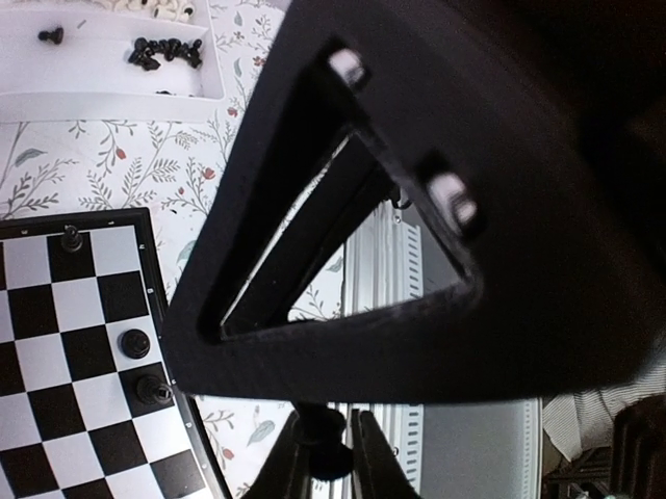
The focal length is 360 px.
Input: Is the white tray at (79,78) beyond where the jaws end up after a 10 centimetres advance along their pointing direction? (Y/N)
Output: Y.
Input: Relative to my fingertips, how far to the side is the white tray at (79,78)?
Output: 217 millimetres to the left.
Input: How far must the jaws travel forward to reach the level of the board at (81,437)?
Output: 29 millimetres.
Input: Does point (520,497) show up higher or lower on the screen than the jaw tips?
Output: Lower.
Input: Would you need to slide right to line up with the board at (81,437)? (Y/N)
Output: N.
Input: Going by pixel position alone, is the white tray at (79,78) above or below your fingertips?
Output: Above.
